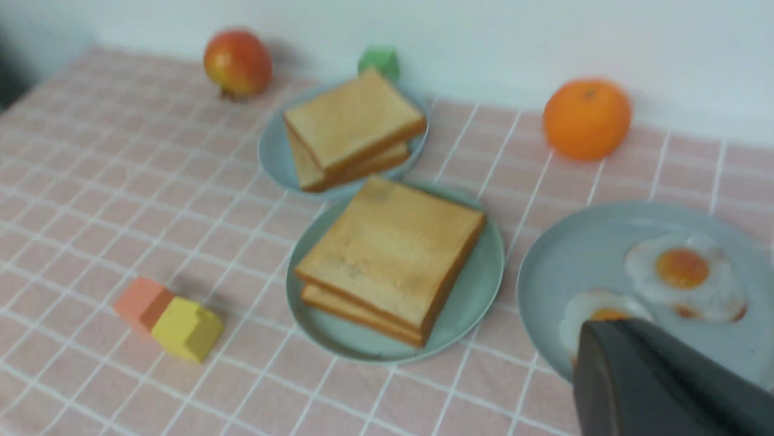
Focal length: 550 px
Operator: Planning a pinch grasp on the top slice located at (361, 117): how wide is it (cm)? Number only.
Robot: 11.5
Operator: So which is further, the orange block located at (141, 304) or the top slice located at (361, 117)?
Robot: top slice
